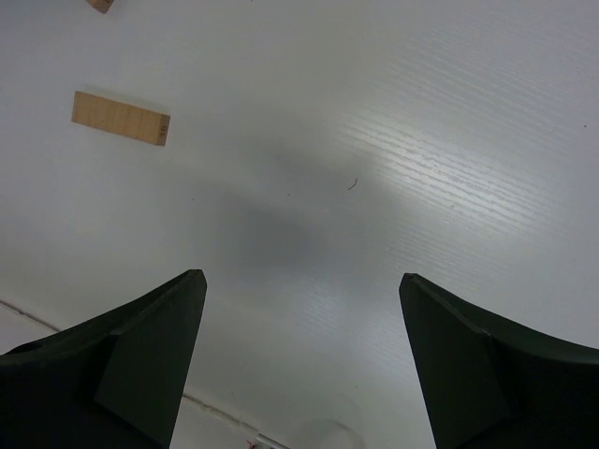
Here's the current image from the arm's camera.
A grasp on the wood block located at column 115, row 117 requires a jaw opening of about twenty-four millimetres.
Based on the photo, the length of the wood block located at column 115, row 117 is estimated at seventy-seven millimetres.
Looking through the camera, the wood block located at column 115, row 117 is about two hundred eighty-five millimetres away.
